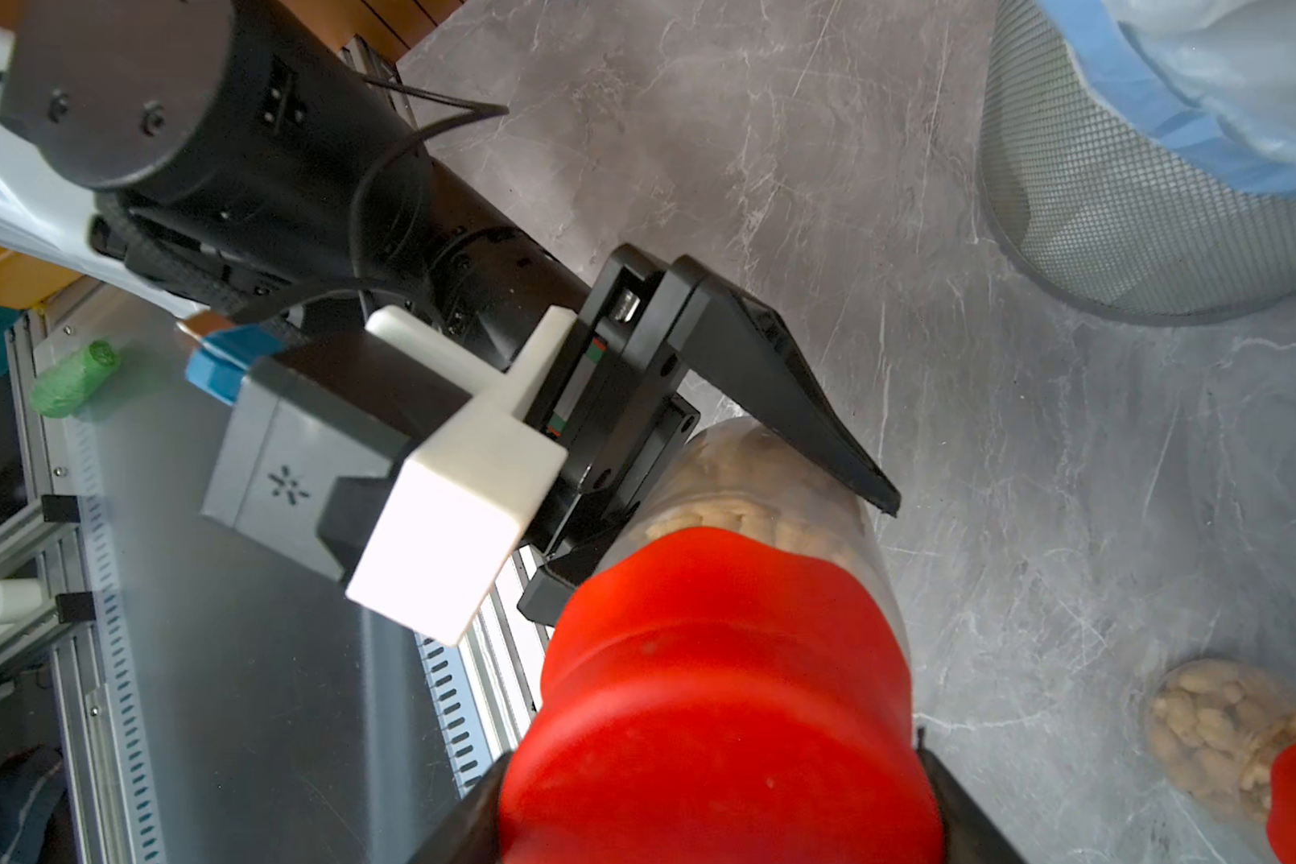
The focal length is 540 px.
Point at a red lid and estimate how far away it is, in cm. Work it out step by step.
Position in the image: (724, 823)
Opposite edges: (519, 747), (911, 747)
Size in pixels = 911 − 519 = 392 px
Actual size ≈ 5.1 cm
Depth = focal length × actual size / size in pixels = 540 × 5.1 / 392 = 7.0 cm
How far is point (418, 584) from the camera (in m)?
0.089
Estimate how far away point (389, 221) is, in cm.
15.4
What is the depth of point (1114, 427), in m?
0.321
